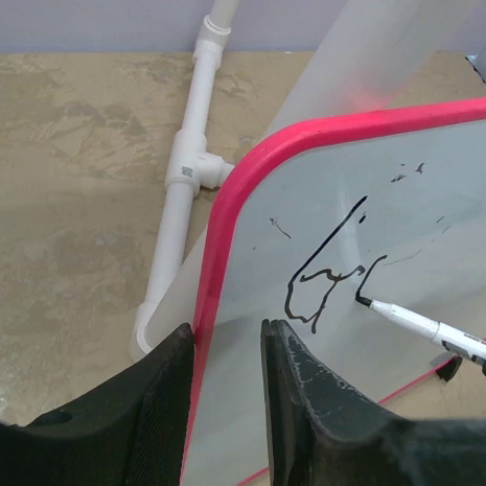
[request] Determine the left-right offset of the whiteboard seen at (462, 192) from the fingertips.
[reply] 3.5 inches to the right.
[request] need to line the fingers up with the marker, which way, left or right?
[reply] Right.
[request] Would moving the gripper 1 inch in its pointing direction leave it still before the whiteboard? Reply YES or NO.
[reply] YES.
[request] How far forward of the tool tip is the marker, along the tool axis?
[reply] Approximately 0.5 inches.
